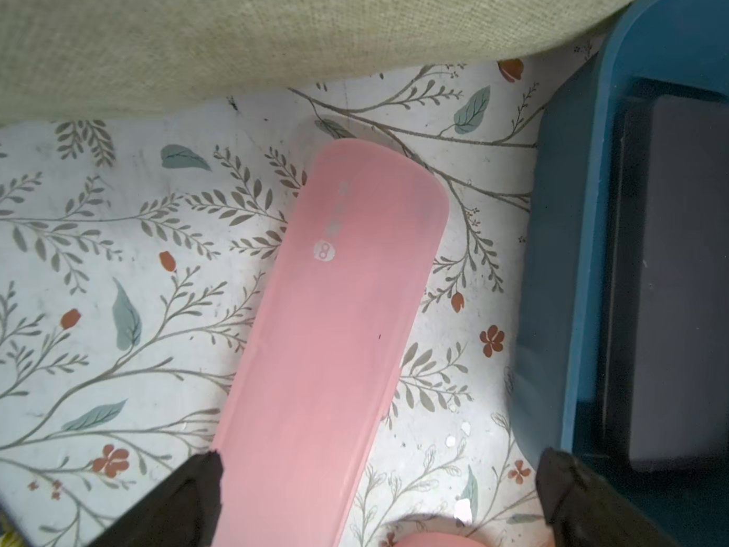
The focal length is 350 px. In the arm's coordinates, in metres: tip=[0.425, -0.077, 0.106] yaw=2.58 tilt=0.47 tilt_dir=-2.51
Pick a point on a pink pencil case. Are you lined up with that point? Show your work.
Pink pencil case: pixel (336, 343)
Where the gripper would land: (357, 367)
Gap right in the picture ≈ -0.011 m
Gap up in the picture ≈ 0.012 m
Picture right, in the arm's axes = (cos(yaw), sin(yaw)) = (cos(2.58), sin(2.58)) = (-0.846, 0.533)
Picture up, in the arm's axes = (-sin(yaw), cos(yaw)) = (-0.533, -0.846)
Move = gap right × picture right + gap up × picture up = -0.011 × (-0.846, 0.533) + 0.012 × (-0.533, -0.846) = (0.003, -0.016) m
New position = tip + move = (0.425, -0.077) + (0.003, -0.016) = (0.428, -0.093) m
Length of the move = √(0.003² + (-0.016)²) = 0.016 m
Lined up (within 0.02 m)? 0.016 < 0.02, so yes
